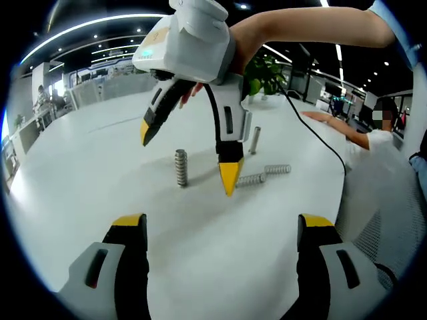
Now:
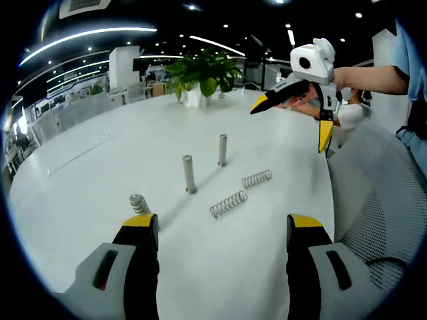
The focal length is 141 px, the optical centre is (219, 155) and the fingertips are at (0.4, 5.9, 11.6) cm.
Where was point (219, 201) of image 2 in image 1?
[242, 177]
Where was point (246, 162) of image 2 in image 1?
[273, 156]
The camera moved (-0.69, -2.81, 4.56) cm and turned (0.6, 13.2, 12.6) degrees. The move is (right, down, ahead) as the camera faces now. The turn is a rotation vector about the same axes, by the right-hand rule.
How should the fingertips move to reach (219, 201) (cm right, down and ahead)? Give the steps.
Match in image 1: (242, 177)
Lens distortion: small
Without the rotation = (242, 177) rotated by (-0.6, -13.2, -12.6) degrees = (214, 176)
Shift in y = 176 - 201 = -25 px
Pixels from centre = 176 - 155 = 21 px
Depth = (focal length * move down - pixels from centre * move ahead) / shift = (141 * (-2.81) - 21 * 4.56) / (-25) = (-396.21 - 95.76) / (-25) = -491.97 / (-25) = 19.7 cm
Right of the camera ~ 0.0 cm
Down from the camera ~ 6.6 cm
Offset = (right, down, depth) - fingertips = (0.0, 6.6, 19.7) - (0.4, 5.9, 11.6) = (-0.4, 0.7, 8.1) cm
Between the fingers? no
